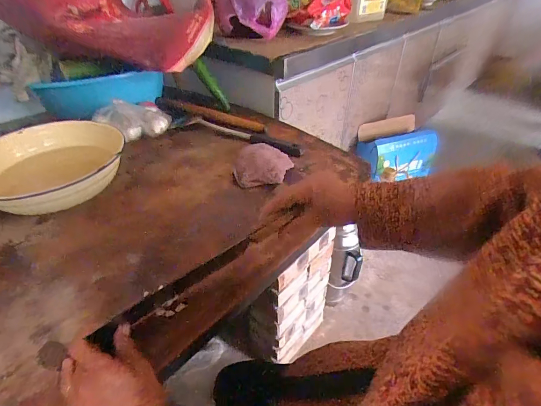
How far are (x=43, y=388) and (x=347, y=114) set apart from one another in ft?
3.785

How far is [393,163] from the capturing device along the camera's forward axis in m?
1.297

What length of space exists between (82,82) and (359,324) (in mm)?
1052

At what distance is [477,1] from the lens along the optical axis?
5.687 ft

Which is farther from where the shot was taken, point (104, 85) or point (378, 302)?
point (378, 302)

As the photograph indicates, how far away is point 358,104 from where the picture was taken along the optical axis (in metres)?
1.237

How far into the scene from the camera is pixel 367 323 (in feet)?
3.616

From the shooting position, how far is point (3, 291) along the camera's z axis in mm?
439

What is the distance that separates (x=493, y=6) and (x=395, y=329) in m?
1.960

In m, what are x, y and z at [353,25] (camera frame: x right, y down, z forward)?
(0.247, -0.524, 0.965)

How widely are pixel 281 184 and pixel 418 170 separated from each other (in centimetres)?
95.3

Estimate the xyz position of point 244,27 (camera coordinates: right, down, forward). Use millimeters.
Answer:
(-64, -436, 810)

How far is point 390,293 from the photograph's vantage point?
3.763 feet

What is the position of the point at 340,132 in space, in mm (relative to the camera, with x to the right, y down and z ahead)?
(265, -269, 1240)

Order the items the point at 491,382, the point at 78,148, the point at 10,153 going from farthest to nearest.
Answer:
the point at 78,148 > the point at 10,153 > the point at 491,382

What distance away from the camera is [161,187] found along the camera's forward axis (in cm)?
60.8

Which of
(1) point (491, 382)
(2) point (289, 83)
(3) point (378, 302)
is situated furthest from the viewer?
(3) point (378, 302)

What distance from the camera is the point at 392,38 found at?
116.1cm

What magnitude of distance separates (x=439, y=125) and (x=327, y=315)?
1554 mm

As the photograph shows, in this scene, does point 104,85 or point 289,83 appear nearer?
point 104,85

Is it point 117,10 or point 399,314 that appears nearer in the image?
point 117,10

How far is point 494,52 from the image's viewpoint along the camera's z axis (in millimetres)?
2021

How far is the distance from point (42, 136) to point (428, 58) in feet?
5.144
